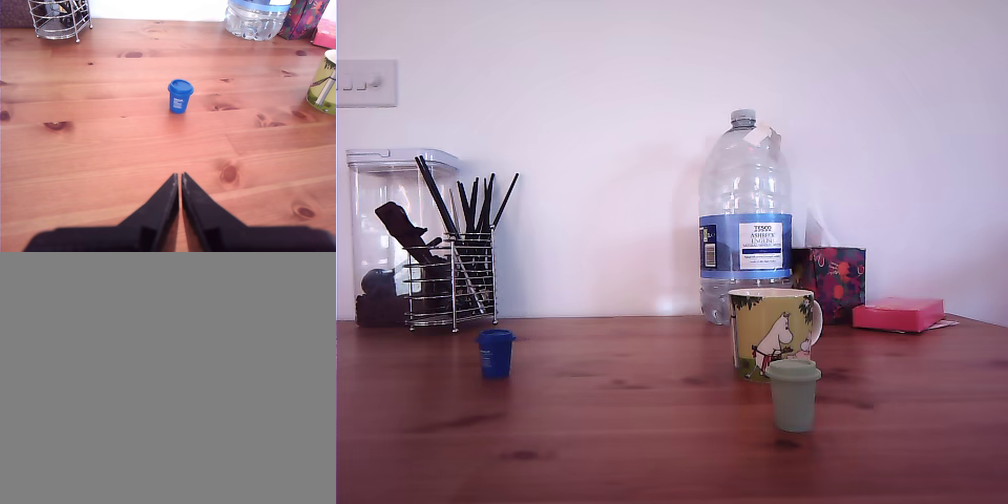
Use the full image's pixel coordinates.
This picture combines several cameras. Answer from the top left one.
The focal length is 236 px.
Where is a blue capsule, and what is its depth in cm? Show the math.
Location: (180, 96)
Edges: (180, 79), (180, 113)
Apparent size = 113 − 79 = 34 px
True size ≈ 4.9 cm
Distance = focal length × true size / apparent size = 236 × 4.9 / 34 = 34.0 cm
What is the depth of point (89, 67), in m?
0.424
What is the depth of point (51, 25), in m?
0.464
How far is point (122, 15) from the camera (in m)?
0.624
